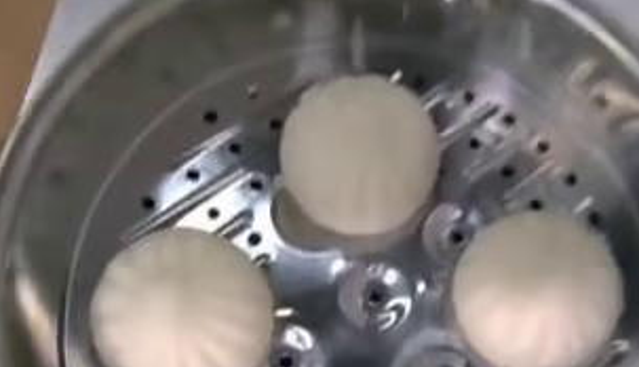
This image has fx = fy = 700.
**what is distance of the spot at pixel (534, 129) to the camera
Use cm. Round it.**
35

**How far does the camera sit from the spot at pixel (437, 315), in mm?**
321

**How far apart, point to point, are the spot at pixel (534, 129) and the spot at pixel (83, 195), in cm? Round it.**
22

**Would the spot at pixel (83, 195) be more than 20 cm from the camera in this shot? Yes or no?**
Yes

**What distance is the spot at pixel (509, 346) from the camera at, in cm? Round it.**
29

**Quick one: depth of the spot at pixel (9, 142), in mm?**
281

